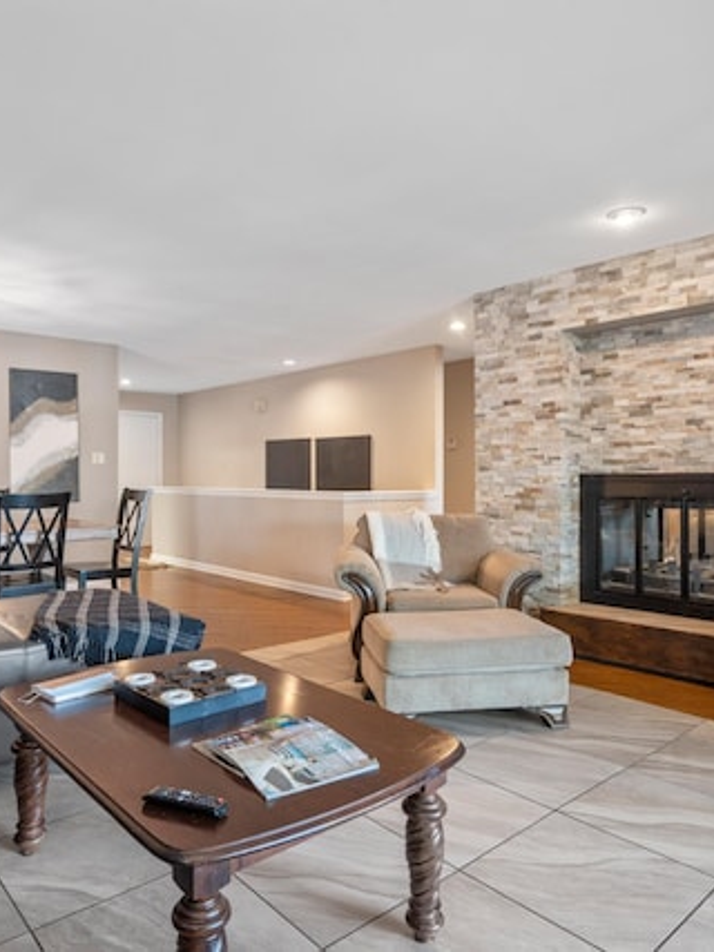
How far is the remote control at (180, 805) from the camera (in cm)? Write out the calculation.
Edge pixels: (144, 794), (228, 811)
Actual size parallel to the image plane ≈ 16.6 cm
Apparent size = √((228 − 144)² + (811 − 794)²) = 86 px
Focal length ≈ 670 px
Distance from the camera = focal length × actual size ÷ apparent size = 670 × 16.6 ÷ 86 = 129.3 cm
